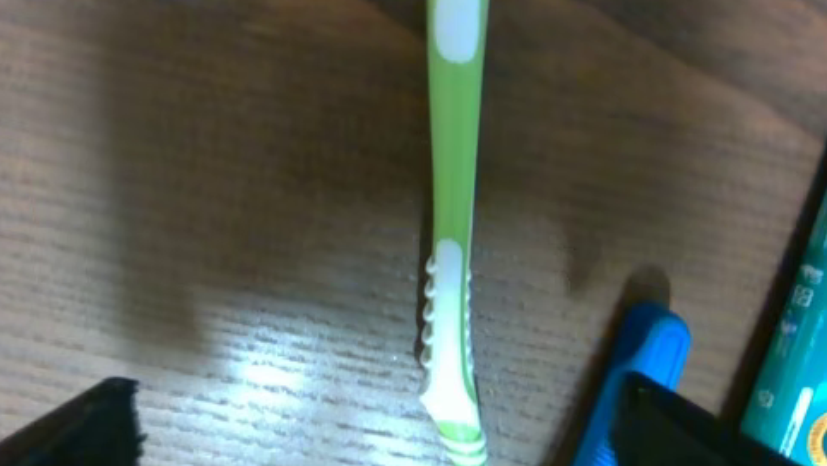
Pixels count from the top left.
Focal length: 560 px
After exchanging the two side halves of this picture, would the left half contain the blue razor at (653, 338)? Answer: yes
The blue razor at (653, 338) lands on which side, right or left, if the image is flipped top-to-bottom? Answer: right
